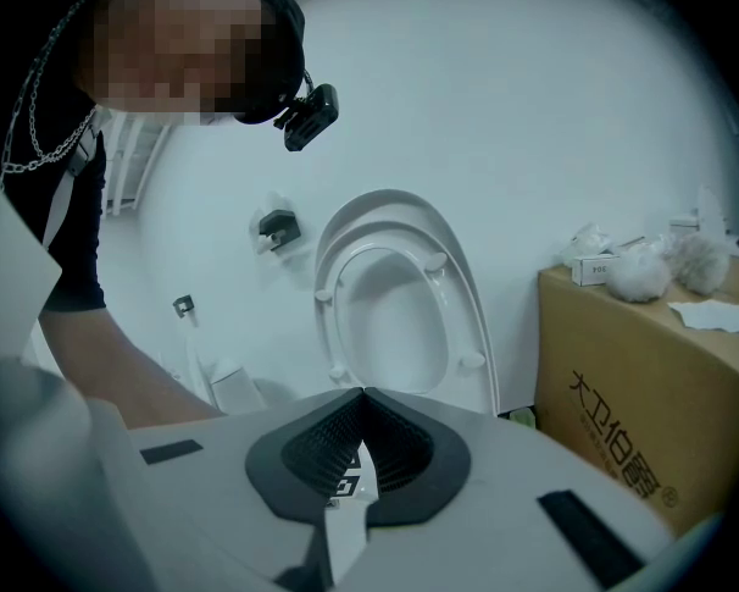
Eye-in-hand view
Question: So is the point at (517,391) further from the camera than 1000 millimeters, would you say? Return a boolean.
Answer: false

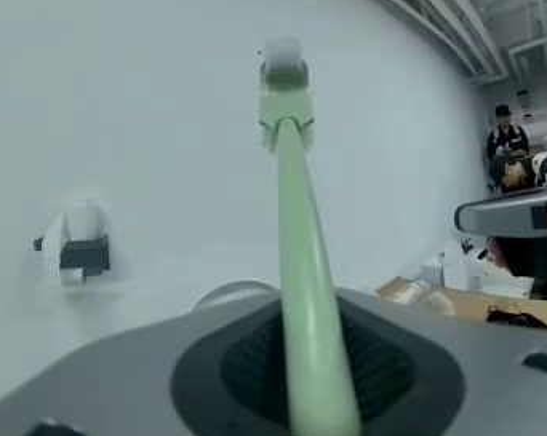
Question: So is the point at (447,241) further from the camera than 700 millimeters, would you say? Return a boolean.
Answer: true

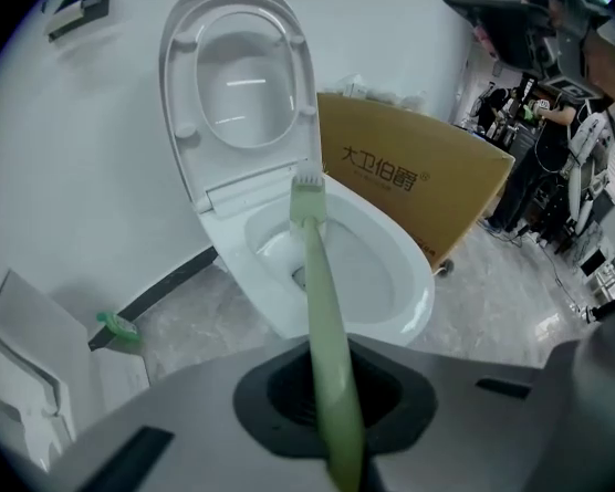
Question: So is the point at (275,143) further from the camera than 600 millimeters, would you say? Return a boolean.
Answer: false

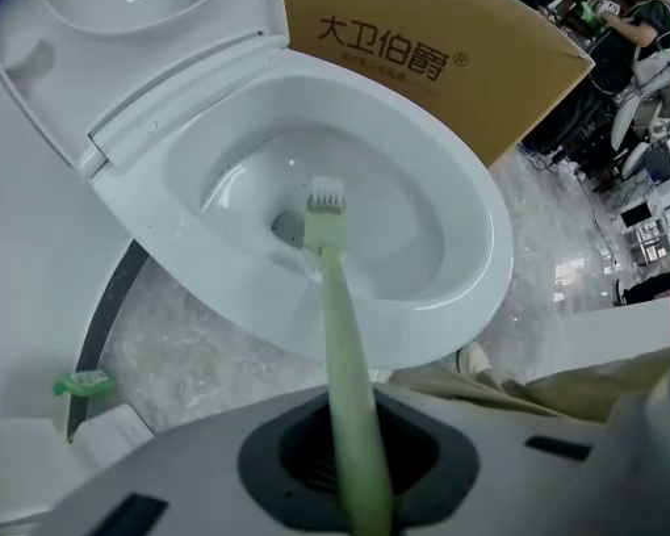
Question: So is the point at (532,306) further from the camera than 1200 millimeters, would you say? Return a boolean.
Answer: false

